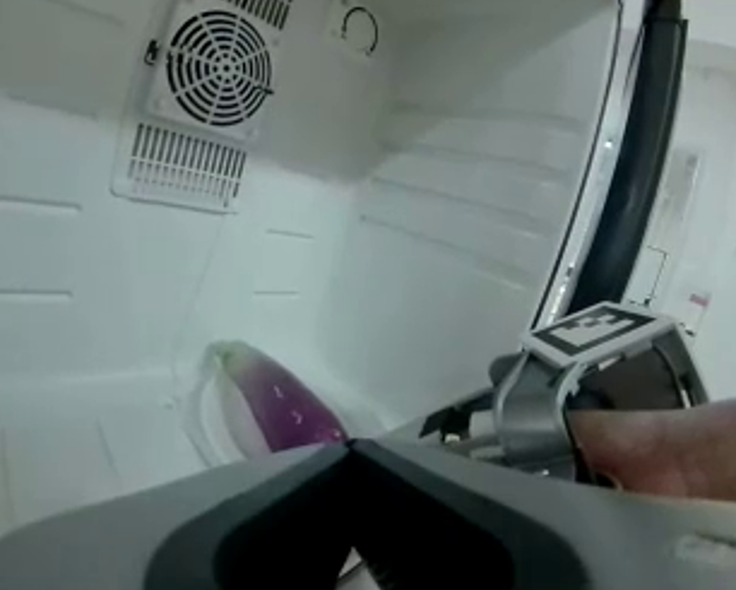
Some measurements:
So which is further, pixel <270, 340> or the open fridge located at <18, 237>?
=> Pixel <270, 340>
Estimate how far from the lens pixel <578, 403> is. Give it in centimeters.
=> 16.4 centimeters
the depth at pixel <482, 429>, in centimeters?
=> 17.7 centimeters
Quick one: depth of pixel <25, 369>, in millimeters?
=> 192 millimeters
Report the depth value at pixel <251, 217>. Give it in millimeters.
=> 297 millimeters
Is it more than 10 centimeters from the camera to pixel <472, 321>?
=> Yep
